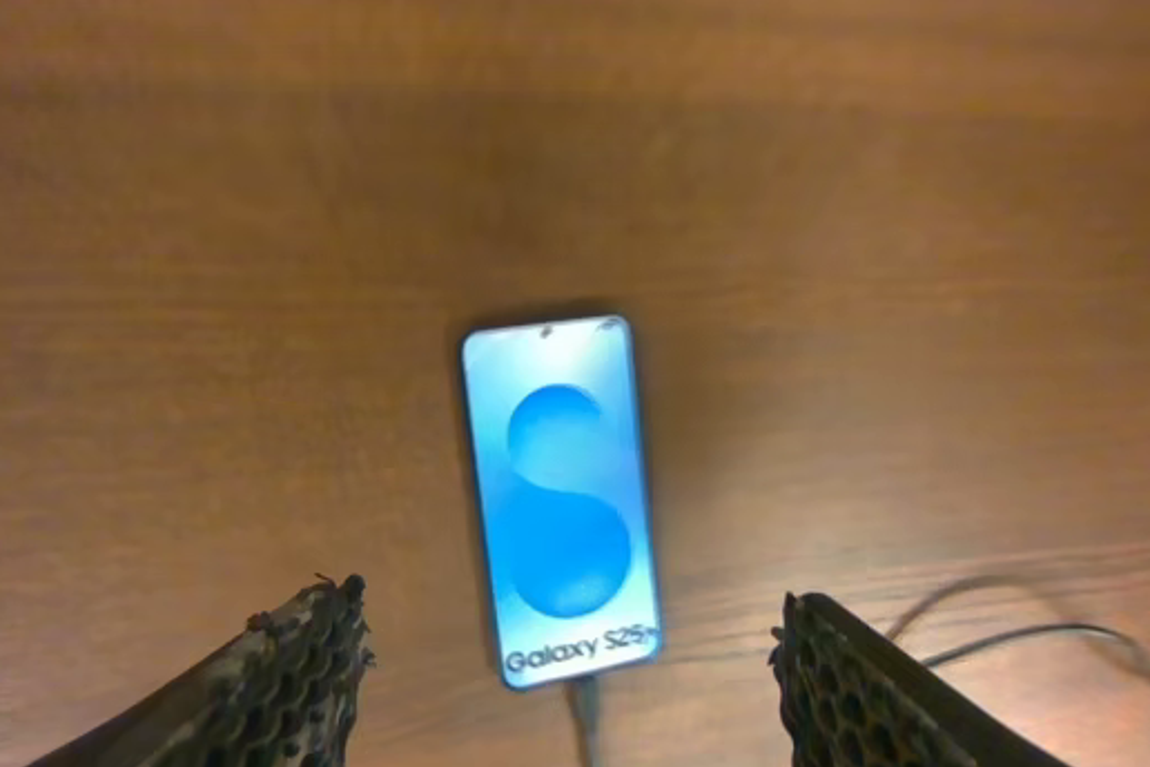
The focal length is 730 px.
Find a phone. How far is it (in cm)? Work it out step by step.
Pixel: (549, 371)
Opposite edges: (543, 324), (585, 674)
Size in pixels = sqrt((585 - 543)^2 + (674 - 324)^2) = 353 px
Physical size ≈ 15.6 cm
Distance = focal length * physical size / size in pixels = 730 * 15.6 / 353 = 32.3 cm
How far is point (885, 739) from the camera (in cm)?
7.2
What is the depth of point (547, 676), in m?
0.317
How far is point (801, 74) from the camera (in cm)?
34.6
